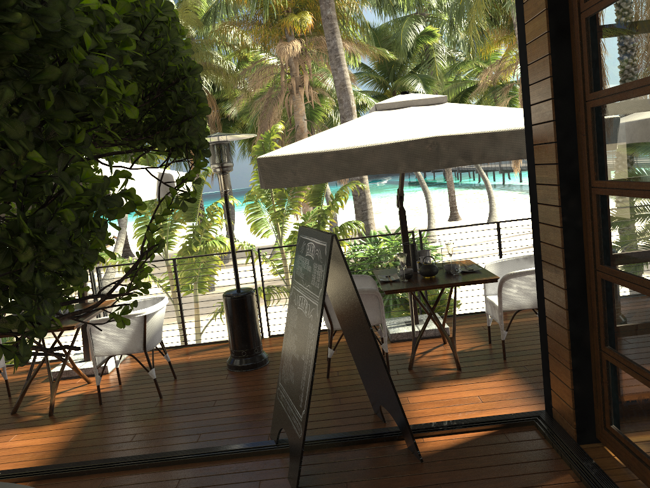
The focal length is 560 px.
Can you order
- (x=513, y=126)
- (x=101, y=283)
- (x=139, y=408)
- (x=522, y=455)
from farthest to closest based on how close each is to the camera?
(x=101, y=283)
(x=139, y=408)
(x=513, y=126)
(x=522, y=455)

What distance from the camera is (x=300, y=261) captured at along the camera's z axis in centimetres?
360

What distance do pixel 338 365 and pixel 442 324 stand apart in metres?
1.01

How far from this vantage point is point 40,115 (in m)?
0.53

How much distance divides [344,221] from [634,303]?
42606 mm

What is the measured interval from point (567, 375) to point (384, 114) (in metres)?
2.31

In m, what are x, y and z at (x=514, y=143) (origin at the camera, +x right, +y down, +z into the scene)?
(1.24, -0.59, 3.68)

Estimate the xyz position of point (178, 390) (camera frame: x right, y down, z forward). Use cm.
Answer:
(-127, 136, 488)

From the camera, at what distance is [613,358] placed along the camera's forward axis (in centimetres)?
298

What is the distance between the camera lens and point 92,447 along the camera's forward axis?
3.96m

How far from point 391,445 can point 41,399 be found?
3.34 m

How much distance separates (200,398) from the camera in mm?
4650

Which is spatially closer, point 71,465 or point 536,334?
point 71,465

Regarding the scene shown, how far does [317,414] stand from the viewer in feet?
13.4

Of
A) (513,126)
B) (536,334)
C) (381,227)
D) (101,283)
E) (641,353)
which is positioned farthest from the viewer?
(381,227)

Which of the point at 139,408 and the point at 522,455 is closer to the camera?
the point at 522,455

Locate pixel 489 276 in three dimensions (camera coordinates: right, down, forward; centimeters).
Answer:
(132, 35, 454)

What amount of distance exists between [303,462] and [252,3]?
1208 centimetres

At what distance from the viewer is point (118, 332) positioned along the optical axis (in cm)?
465

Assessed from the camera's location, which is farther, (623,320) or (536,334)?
(536,334)

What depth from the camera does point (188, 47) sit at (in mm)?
1173

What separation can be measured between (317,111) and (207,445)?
74.3 feet

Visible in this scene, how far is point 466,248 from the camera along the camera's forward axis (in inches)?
928
